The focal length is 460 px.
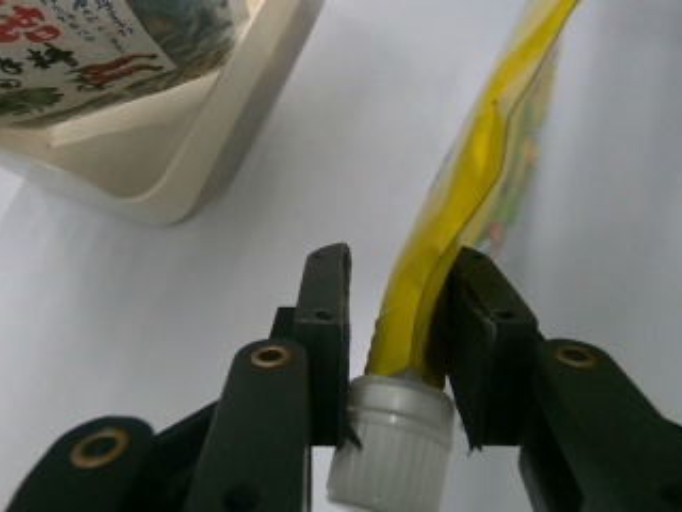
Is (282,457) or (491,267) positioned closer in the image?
(282,457)

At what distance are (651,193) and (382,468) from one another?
0.854ft

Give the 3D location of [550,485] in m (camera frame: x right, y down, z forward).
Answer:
(0.030, 0.033, 0.065)

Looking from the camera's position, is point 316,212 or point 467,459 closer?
point 467,459

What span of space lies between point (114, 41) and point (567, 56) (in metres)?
0.265

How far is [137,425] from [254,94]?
286 millimetres

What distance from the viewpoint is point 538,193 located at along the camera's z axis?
0.881ft

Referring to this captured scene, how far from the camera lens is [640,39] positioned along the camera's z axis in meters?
0.293

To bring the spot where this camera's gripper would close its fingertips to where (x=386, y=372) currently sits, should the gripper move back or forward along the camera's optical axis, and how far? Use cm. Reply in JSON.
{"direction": "back", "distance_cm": 2.5}

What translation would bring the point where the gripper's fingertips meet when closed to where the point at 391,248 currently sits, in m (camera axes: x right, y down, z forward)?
(0.018, -0.012, 0.155)

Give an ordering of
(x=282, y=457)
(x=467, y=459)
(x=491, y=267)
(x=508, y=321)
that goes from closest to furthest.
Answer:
(x=282, y=457) < (x=508, y=321) < (x=491, y=267) < (x=467, y=459)

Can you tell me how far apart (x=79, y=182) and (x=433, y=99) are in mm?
210

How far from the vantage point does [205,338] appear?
265 millimetres

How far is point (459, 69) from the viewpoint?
30.2 cm

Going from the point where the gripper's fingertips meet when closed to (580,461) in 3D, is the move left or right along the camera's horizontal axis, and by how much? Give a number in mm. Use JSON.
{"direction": "right", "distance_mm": 18}

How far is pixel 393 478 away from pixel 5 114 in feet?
0.824

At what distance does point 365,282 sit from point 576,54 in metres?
0.203

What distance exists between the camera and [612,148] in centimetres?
27.2

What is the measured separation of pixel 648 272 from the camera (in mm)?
247

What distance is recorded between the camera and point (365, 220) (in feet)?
0.905

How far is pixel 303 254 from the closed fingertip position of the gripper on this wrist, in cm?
16.4

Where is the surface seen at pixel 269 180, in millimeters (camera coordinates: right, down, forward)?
(-45, -48, 292)

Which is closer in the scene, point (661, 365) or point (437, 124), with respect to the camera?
point (661, 365)

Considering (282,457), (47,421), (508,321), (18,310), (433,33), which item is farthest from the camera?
(433,33)

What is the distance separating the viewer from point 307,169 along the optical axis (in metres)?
0.291

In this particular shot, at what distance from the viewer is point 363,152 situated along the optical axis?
29.0 centimetres

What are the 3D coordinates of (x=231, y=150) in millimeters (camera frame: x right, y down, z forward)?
(-72, -69, 303)
